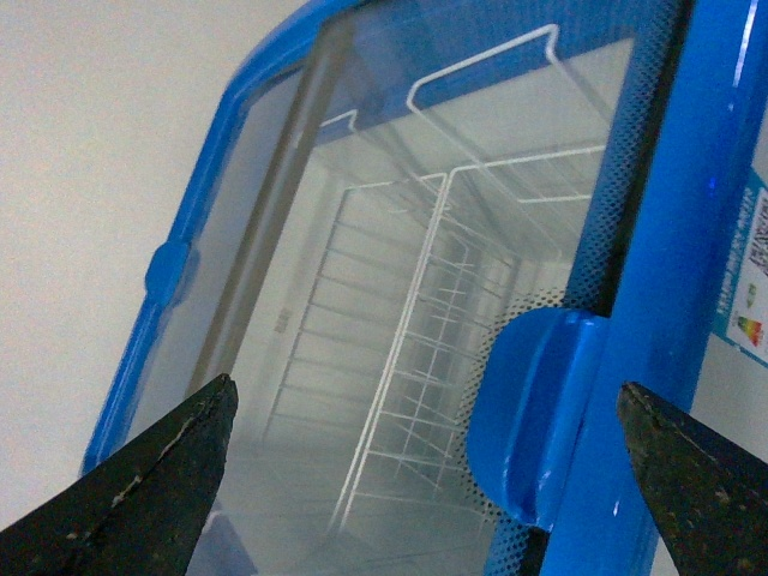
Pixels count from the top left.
> Teleop here, how wide is the blue lid handle so I can set the jaws?
(1) 64 mm
(2) 36 mm
(3) 113 mm
(2) 36 mm
> Depth of the blue lid handle from the viewer?
(1) 278 mm
(2) 55 mm
(3) 162 mm
(4) 95 mm
(3) 162 mm
> Longest visible extent of the blue lid handle?
(1) 154 mm
(2) 16 mm
(3) 34 mm
(4) 73 mm
(4) 73 mm
